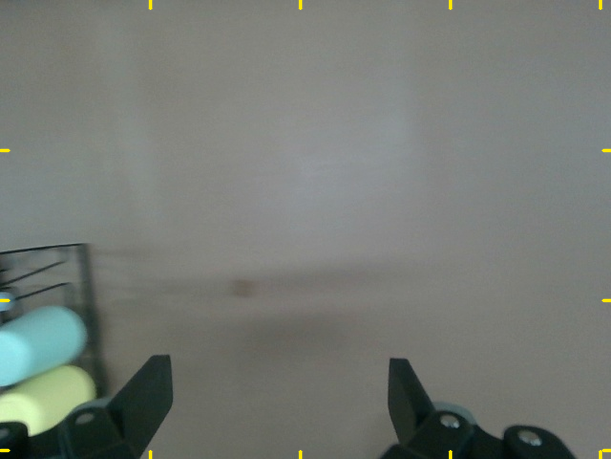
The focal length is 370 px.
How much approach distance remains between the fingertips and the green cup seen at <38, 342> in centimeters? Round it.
22 cm
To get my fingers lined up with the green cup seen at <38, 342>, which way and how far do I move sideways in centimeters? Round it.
left 27 cm
